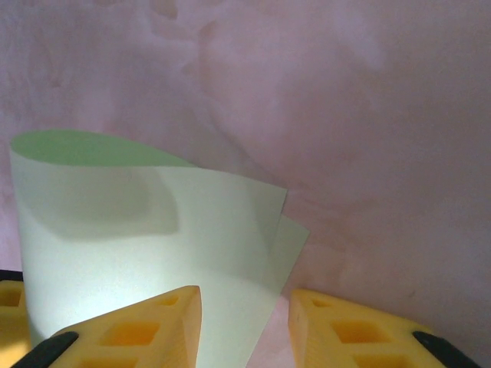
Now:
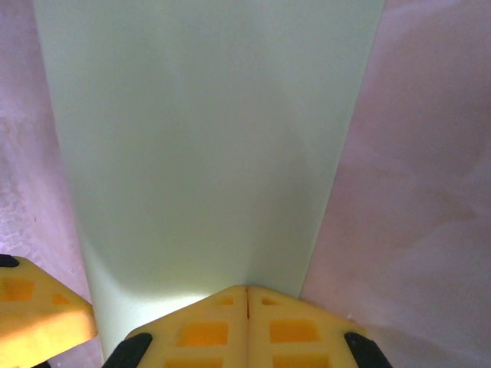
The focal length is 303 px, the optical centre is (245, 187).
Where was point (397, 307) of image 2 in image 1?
out of view
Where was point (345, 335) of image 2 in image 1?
on the gripper
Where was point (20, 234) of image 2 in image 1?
out of view
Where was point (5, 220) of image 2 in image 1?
out of view
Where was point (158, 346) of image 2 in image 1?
on the gripper
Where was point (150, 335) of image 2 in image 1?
on the gripper
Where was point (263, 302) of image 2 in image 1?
on the gripper
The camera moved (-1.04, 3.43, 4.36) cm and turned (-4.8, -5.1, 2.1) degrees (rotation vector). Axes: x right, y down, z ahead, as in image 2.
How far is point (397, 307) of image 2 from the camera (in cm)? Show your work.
Match in image 1: out of view, so can't triangulate
Depth by eye ~ 6.5 cm
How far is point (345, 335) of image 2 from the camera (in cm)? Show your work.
Match in image 1: it moves with the camera, so can't triangulate
Depth by eye ~ 6.2 cm
